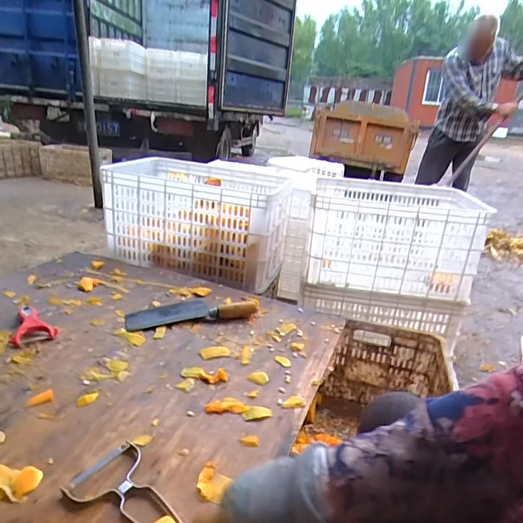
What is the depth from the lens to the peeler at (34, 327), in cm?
78.2
